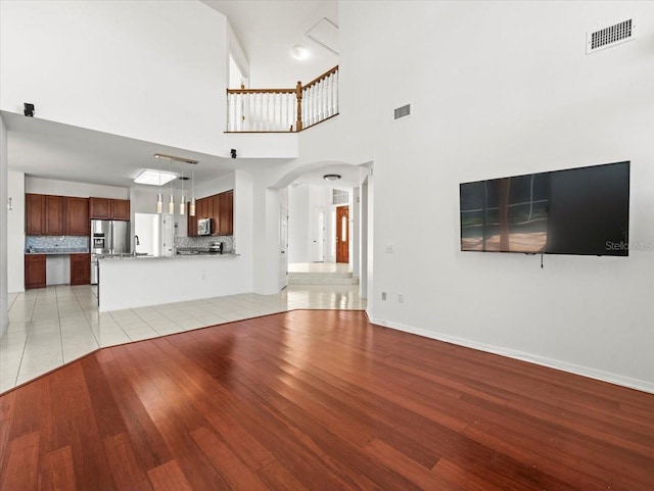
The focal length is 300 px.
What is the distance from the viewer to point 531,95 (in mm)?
3021

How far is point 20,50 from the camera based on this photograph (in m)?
3.72

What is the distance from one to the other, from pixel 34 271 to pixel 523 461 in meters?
10.4

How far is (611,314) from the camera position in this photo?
8.60 feet

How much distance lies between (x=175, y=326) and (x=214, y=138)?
11.2 feet

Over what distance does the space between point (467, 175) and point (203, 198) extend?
7.00 meters

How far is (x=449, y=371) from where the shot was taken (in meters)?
2.87

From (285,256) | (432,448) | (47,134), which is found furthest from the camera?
(285,256)

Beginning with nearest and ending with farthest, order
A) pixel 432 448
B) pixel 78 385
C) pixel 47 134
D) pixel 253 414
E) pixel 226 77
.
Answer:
pixel 432 448 < pixel 253 414 < pixel 78 385 < pixel 47 134 < pixel 226 77

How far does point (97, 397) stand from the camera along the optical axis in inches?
92.2

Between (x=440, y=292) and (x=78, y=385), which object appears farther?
(x=440, y=292)

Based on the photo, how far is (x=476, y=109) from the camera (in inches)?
135

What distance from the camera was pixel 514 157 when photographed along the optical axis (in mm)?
3158

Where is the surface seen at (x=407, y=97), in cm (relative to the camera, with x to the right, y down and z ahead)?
(109, -201, 404)

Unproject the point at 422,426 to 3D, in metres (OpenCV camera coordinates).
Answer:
(0.64, 1.22, 2.00)

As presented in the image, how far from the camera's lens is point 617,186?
2.47m

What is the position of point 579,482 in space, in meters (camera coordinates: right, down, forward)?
(1.32, 1.23, 1.55)

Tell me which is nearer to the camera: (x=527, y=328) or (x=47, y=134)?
(x=527, y=328)

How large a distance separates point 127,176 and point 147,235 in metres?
2.58

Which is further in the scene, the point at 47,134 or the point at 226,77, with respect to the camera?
the point at 226,77

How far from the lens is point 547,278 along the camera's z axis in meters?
2.96

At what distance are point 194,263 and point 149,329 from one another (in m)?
2.29

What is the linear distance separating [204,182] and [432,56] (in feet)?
21.8
